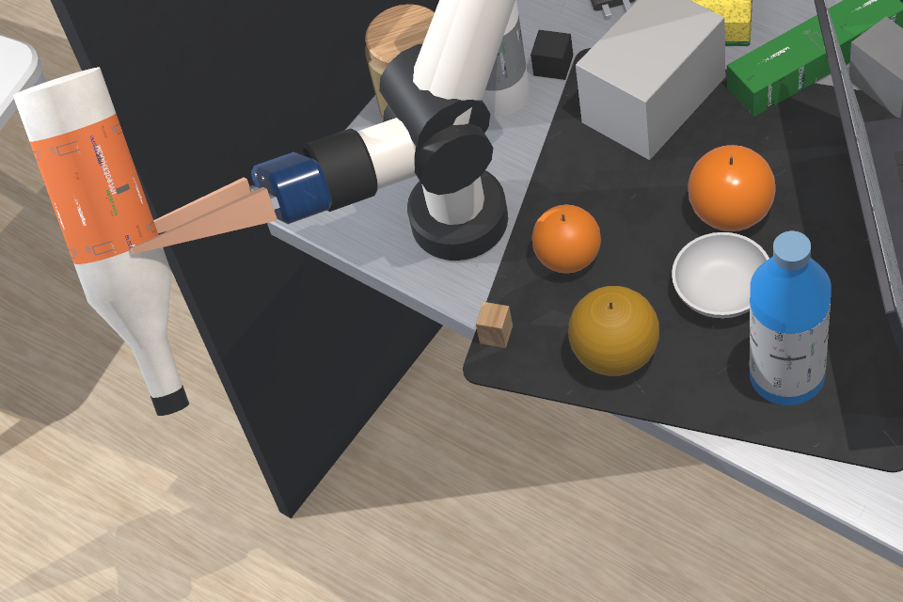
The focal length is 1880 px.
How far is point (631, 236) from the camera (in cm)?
177.9
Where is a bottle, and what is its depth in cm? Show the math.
Position in the image: (104, 219)
Edge pixels: (55, 79), (172, 412)
Size in the image = √((172 - 55)² + (412 - 79)²) = 353 px
True size ≈ 30.5 cm
Distance = focal length · true size / size in the image = 1880 · 30.5 / 353 = 162.4 cm
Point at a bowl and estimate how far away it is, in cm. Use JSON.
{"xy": [717, 274], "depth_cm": 173.8}
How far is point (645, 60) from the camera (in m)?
1.778
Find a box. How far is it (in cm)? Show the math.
Position in the image: (651, 72)
Edge pixels: (596, 130), (706, 9)
Size in the image = √((706 - 596)² + (130 - 9)²) = 164 px
True size ≈ 15.8 cm
Distance = focal length · true size / size in the image = 1880 · 15.8 / 164 = 181.1 cm
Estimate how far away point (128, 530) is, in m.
2.607
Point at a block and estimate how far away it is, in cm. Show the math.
Position in the image: (494, 324)
Edge pixels: (490, 344), (497, 304)
Size in the image = √((497 - 490)² + (344 - 304)²) = 41 px
True size ≈ 3.8 cm
Distance = focal length · true size / size in the image = 1880 · 3.8 / 41 = 174.2 cm
